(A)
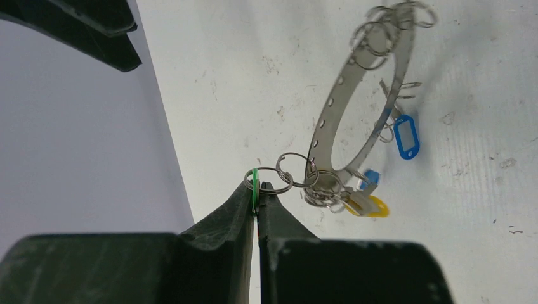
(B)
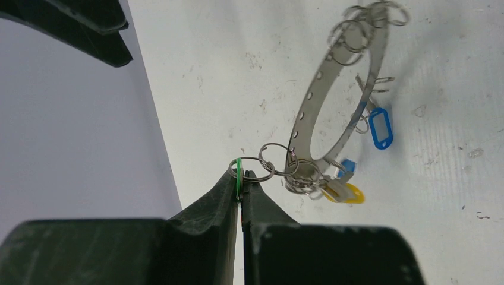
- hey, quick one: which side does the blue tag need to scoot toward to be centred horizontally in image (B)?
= left
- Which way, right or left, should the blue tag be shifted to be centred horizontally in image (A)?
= left
